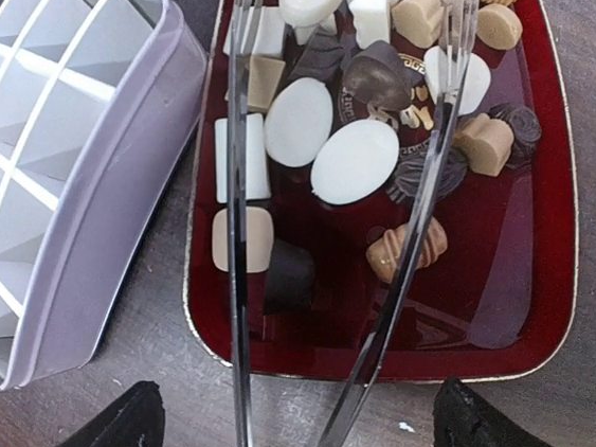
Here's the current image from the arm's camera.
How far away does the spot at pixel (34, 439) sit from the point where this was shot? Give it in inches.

approx. 6.3in

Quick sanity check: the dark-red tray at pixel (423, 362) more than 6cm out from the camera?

yes

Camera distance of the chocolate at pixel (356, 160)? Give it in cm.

approx. 13.8cm

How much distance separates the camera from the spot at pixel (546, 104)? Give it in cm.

approx. 14.0cm

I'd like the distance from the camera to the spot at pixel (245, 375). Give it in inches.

approx. 4.6in

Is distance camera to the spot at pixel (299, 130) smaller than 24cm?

yes

